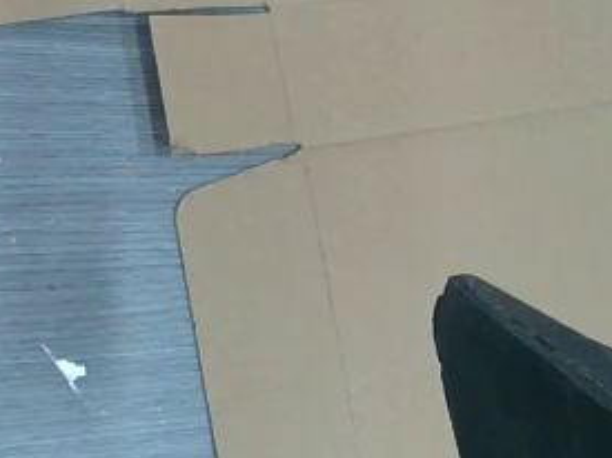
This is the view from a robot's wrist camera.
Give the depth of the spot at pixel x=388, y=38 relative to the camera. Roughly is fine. 38 cm.
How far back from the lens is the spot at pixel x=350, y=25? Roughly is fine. 37 cm.
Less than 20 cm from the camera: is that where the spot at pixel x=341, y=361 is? No.
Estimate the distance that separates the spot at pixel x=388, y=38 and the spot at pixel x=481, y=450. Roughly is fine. 27 cm.
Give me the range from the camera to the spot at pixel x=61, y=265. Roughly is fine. 32 cm.
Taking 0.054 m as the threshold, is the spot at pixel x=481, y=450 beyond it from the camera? Yes.
